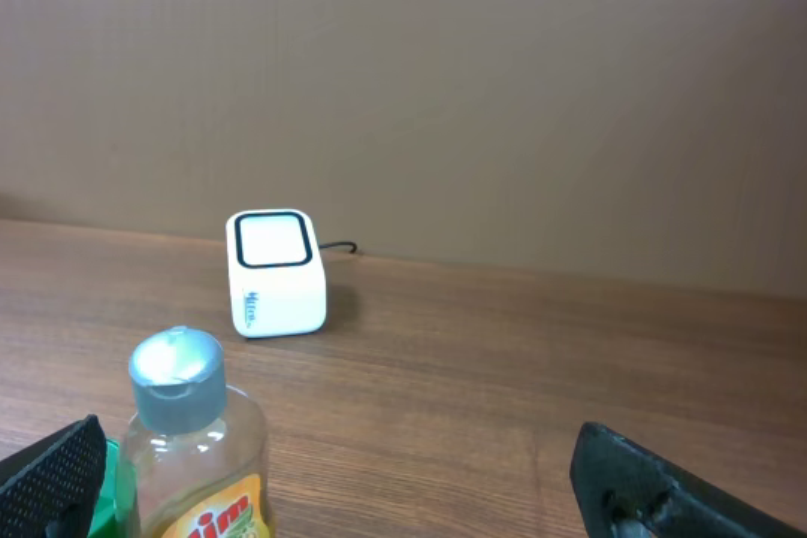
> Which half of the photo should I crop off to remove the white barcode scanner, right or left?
Left
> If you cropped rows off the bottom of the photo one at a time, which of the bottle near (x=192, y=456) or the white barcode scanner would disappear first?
The bottle
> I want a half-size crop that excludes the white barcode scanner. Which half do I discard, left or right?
Left
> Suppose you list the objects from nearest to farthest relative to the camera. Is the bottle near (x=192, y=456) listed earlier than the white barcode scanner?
Yes
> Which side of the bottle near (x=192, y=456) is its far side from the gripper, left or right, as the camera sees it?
Left
